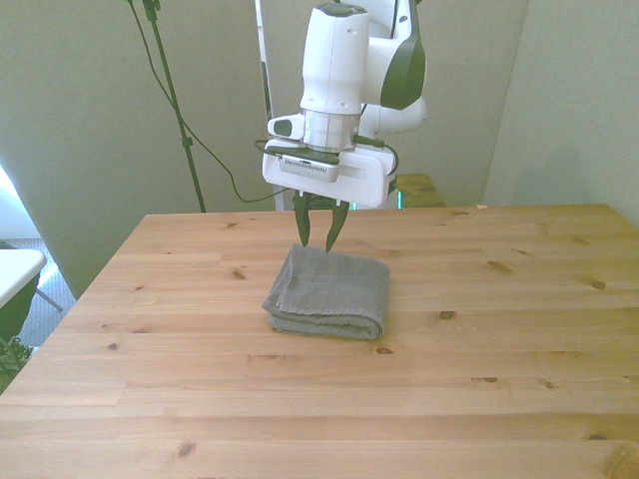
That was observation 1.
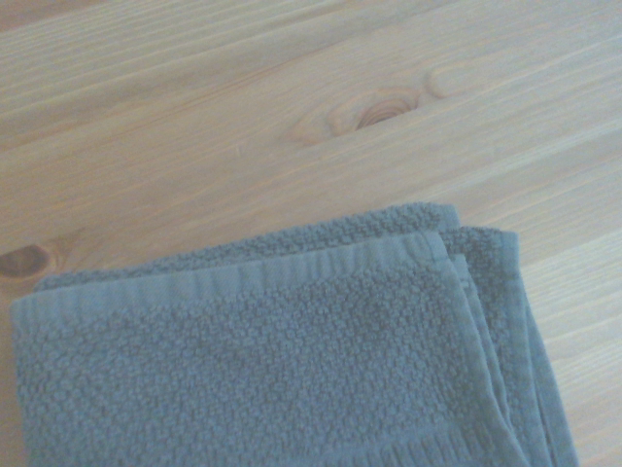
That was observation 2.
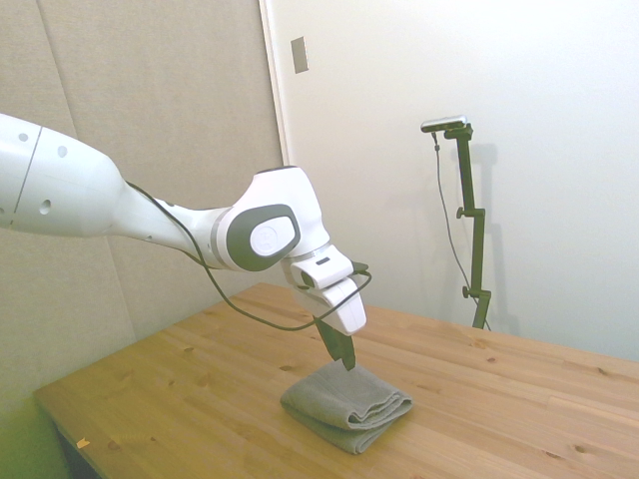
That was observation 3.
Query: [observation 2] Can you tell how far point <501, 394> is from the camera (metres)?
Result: 0.251 m.
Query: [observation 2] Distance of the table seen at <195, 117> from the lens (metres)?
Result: 0.280 m.
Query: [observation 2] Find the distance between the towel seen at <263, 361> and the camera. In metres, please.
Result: 0.243 m.
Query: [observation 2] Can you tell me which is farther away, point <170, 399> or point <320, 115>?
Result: Point <320, 115>.
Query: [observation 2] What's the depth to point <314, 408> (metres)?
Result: 0.240 m.
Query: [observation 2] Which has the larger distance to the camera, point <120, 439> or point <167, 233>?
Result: Point <167, 233>.
